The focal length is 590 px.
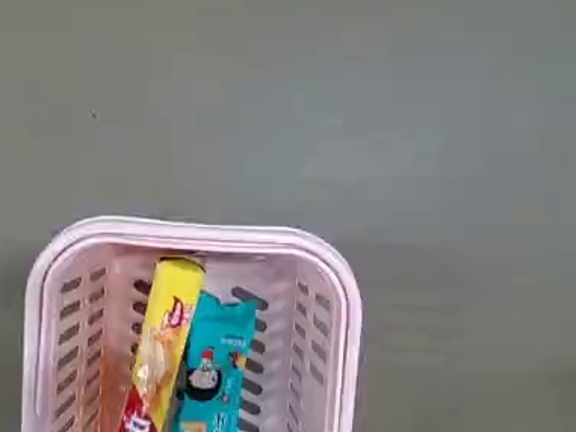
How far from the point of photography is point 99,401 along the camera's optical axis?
0.463 m

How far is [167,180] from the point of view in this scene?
484 mm

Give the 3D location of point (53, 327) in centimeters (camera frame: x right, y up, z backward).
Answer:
(-14.3, -6.8, -34.2)

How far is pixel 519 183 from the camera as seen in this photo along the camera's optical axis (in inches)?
20.42

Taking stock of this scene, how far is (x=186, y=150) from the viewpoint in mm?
486

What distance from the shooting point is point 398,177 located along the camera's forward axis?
1.664 ft

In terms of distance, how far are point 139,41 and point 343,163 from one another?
0.197 m

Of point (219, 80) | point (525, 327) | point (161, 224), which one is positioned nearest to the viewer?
point (161, 224)

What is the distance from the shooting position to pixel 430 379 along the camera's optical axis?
51.3 centimetres

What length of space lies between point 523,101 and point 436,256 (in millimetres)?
147

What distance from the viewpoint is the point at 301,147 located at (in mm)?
497

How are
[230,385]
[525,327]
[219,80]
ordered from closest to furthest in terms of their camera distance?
1. [230,385]
2. [219,80]
3. [525,327]

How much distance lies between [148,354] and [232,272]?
0.395ft

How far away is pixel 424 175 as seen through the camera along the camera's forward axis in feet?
1.672

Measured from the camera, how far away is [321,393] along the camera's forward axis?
376 millimetres

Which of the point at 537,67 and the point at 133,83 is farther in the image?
the point at 537,67

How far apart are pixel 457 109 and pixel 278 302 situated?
220mm

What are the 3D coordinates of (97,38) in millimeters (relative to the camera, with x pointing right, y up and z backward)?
(-157, 147, -476)

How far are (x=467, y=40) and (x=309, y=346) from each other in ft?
0.948

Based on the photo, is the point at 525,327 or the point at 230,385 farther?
the point at 525,327

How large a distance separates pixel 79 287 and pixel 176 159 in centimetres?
14.5

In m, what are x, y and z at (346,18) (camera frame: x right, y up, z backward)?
(0.047, 0.162, -0.500)
